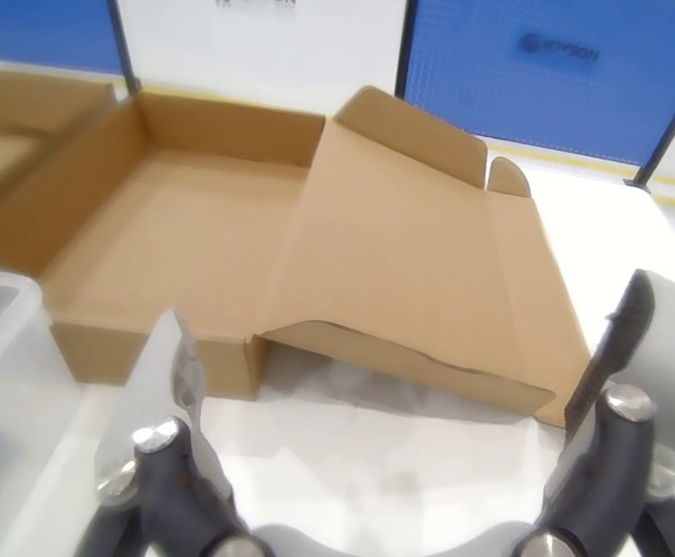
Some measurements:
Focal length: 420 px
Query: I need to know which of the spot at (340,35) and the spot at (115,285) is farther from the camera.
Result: spot at (340,35)
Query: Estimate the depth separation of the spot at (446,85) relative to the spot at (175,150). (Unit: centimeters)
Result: 162.6
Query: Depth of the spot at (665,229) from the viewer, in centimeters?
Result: 47.9
